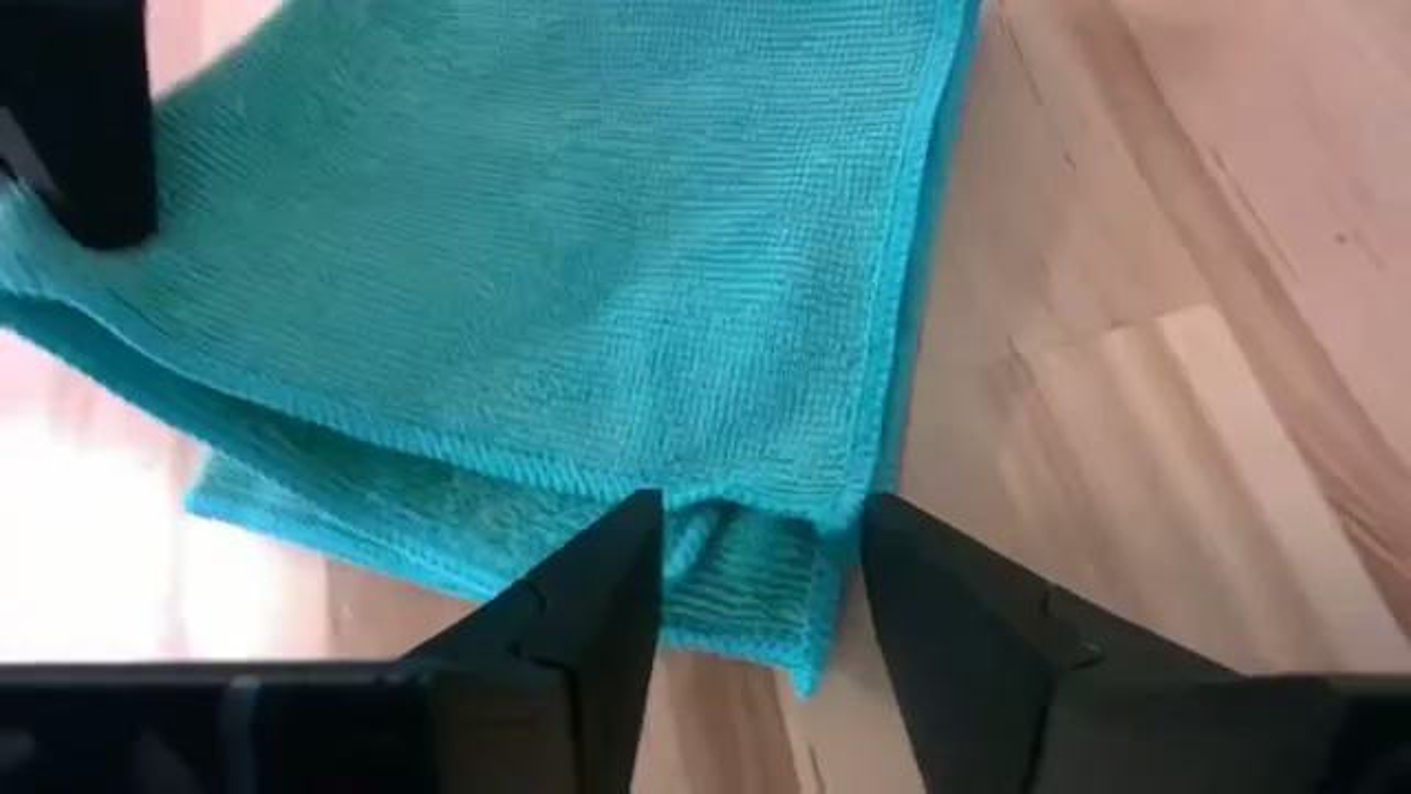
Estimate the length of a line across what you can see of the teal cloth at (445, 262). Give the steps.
Real size: about 12.9 cm
Opposite edges: (162, 209), (910, 350)
Size in the image = sqrt((910 - 162)^2 + (350 - 209)^2) = 761 px
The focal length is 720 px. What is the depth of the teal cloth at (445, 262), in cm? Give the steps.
Depth = focal length * real size / size in the image = 720 * 12.9 / 761 = 12.2 cm
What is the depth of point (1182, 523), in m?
0.11
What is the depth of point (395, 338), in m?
0.12
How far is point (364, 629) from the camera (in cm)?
14.0
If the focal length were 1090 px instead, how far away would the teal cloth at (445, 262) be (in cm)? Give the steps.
Depth = focal length * real size / size in the image = 1090 * 12.9 / 761 = 18.5 cm
